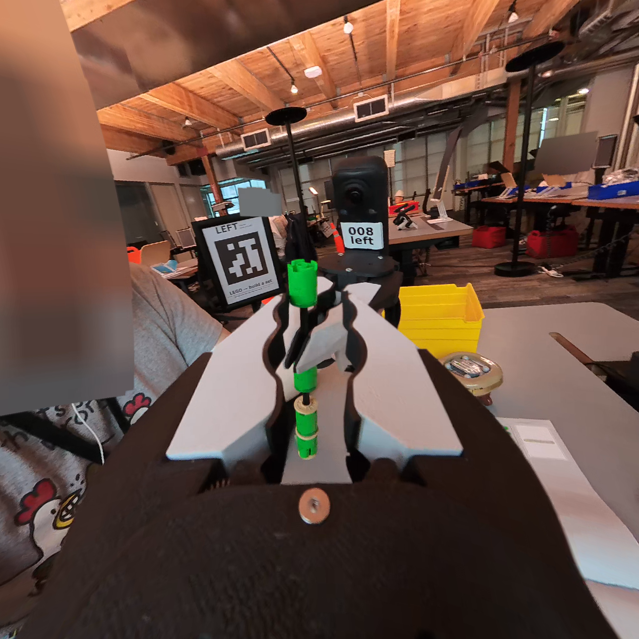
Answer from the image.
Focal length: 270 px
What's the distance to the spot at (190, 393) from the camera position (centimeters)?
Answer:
Approx. 7.8 cm.
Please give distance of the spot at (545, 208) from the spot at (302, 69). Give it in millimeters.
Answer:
Approx. 4668 mm.
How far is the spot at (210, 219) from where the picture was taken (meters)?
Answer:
Approx. 0.840 m.
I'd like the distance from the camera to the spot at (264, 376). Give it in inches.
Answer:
Approx. 3.3 in.
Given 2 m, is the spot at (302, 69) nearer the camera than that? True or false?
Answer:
False.
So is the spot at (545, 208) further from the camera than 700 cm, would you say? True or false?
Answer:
False.
